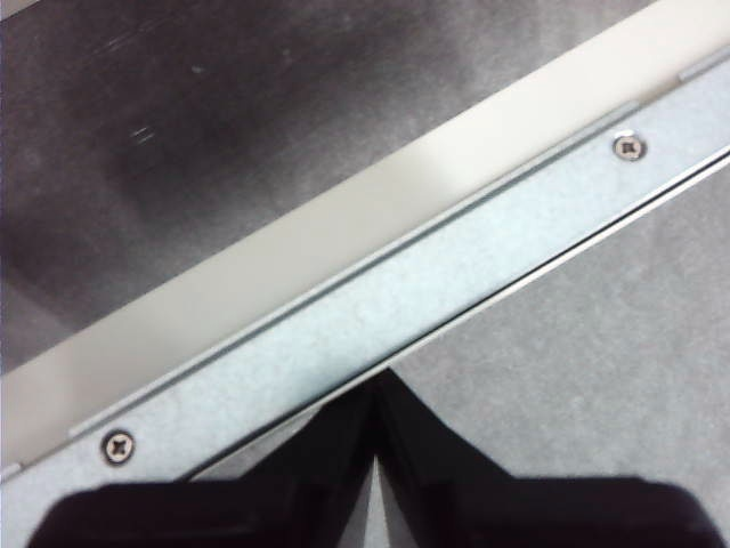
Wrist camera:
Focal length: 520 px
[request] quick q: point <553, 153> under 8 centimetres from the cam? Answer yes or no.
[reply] no
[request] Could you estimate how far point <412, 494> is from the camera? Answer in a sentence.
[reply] Point <412, 494> lies at roughly 7.6 centimetres from the camera.
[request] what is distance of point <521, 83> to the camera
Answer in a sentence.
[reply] Along the camera's viewing axis, point <521, 83> is 13.3 centimetres out.
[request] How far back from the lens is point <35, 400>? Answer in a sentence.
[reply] Point <35, 400> is at a depth of 12.3 centimetres.
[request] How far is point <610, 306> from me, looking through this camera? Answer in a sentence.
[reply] The distance between the camera and point <610, 306> comes out to 25.3 centimetres.
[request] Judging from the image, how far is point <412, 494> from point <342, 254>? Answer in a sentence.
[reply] Point <412, 494> and point <342, 254> are 6.3 centimetres apart.
